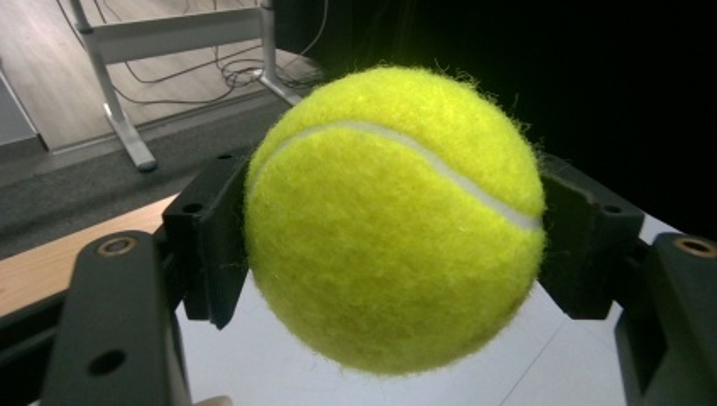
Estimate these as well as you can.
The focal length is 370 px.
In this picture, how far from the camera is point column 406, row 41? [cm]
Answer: around 154 cm
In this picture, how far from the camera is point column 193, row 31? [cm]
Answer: around 158 cm
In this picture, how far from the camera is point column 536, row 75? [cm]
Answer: around 117 cm
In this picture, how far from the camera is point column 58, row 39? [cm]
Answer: around 218 cm
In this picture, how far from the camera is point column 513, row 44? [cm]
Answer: around 121 cm
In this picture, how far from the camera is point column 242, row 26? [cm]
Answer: around 173 cm
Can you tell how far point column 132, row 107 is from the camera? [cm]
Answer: around 176 cm
